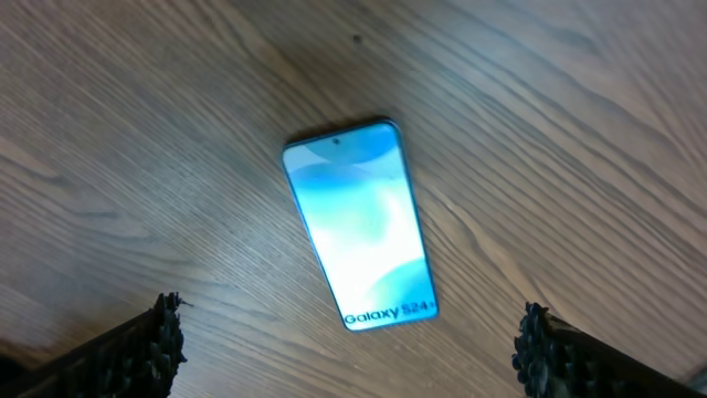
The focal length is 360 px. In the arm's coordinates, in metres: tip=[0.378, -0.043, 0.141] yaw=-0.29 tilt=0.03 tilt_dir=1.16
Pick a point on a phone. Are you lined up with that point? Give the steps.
Phone: at (345, 165)
Spot straight below the gripper: (352, 162)
Gap right in the picture ≈ -0.005 m
Gap up in the picture ≈ -0.002 m
Picture right, in the arm's axes = (cos(yaw), sin(yaw)) = (cos(-0.29), sin(-0.29)) = (0.958, -0.286)
Picture up, in the arm's axes = (-sin(yaw), cos(yaw)) = (0.286, 0.958)
Move = gap right * picture right + gap up * picture up = -0.005 * (0.958, -0.286) + (-0.002) * (0.286, 0.958) = (-0.005, 0.000) m
Target = tip + move = (0.378, -0.043) + (-0.005, 0.000) = (0.373, -0.043) m
Distance to move = sqrt((-0.005)^2 + 0.000^2) = 0.005 m
Lined up (within 0.02 m)? 0.005 < 0.02, so yes
